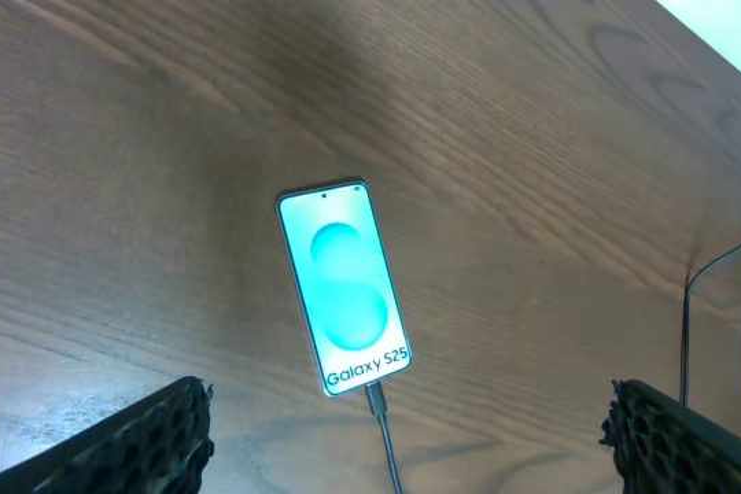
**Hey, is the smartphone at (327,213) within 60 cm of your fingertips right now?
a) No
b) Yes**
b

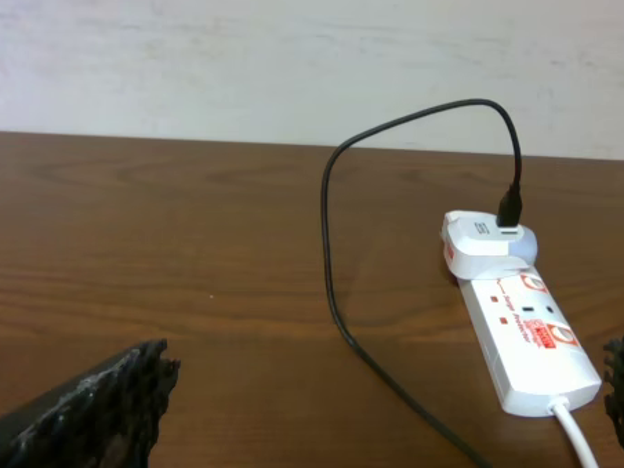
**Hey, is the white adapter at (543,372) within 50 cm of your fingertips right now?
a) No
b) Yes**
b

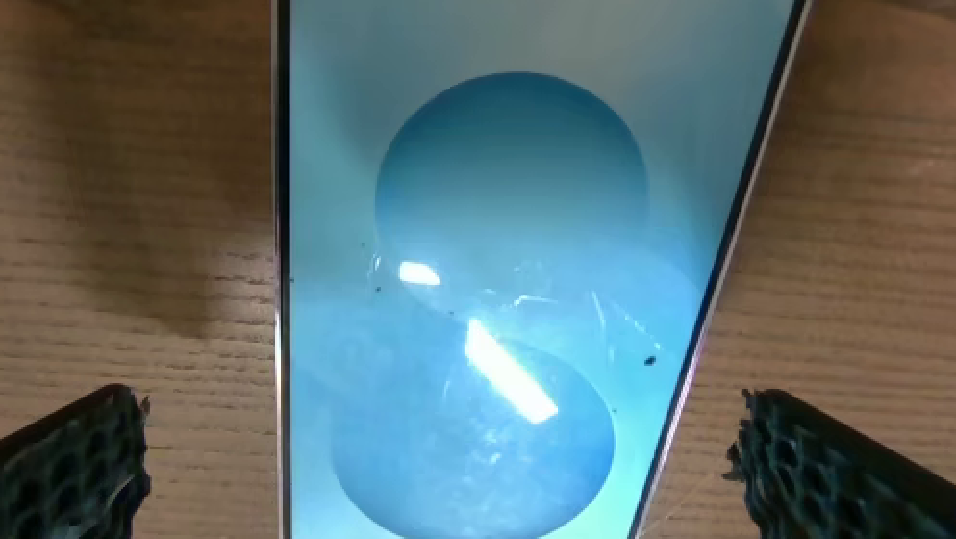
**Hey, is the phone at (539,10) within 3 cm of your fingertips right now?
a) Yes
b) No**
b

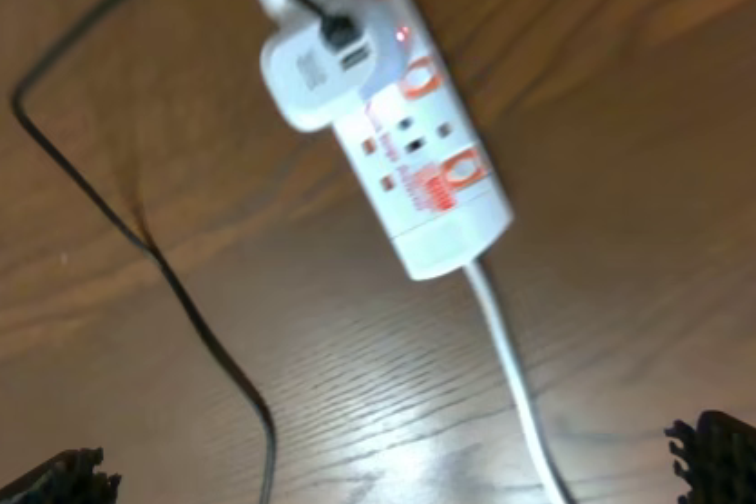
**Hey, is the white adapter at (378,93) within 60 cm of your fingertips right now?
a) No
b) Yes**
b

